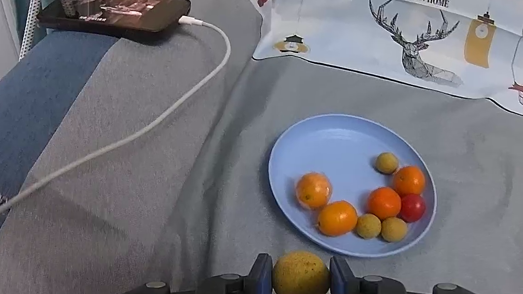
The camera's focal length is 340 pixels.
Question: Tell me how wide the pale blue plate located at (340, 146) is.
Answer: I'd estimate 19.7cm.

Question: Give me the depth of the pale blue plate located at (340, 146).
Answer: About 42.1cm from the camera.

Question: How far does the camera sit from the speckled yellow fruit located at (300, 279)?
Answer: Roughly 12.6cm from the viewpoint.

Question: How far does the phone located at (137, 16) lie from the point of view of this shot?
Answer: Its depth is about 26.1cm.

